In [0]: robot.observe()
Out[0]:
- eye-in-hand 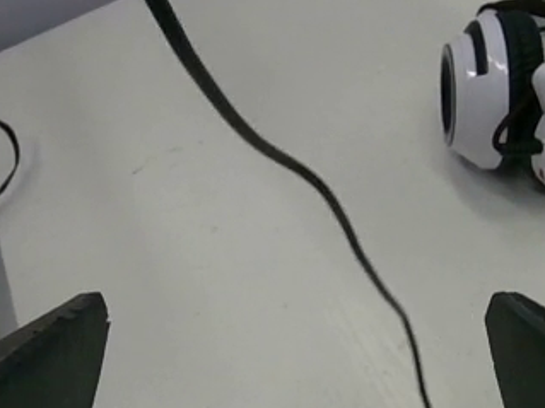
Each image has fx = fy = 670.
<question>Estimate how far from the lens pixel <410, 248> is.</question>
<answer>42.2 centimeters</answer>
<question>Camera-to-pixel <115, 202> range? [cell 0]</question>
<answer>51.2 centimeters</answer>
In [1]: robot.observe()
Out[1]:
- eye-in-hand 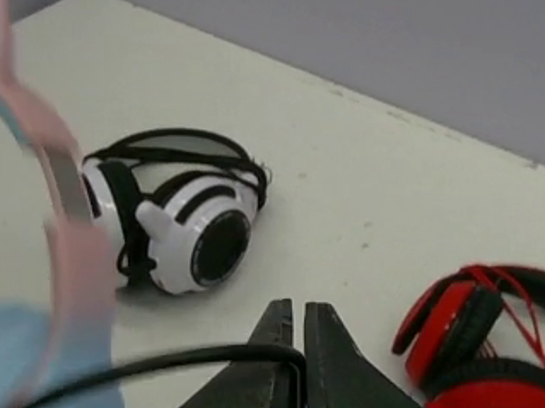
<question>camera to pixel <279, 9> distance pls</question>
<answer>77.4 centimeters</answer>
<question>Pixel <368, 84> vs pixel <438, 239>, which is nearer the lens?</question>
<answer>pixel <438, 239></answer>
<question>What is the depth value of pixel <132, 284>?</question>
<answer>55.7 centimeters</answer>
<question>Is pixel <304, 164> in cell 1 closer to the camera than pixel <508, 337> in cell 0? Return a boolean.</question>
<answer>false</answer>
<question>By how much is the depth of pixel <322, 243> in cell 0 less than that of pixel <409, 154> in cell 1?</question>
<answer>24.9 centimeters</answer>
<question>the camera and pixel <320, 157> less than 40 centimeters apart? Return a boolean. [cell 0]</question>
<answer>false</answer>
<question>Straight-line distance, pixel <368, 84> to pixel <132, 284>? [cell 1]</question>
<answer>36.2 centimeters</answer>
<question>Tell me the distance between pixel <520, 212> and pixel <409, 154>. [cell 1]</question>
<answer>12.7 centimeters</answer>
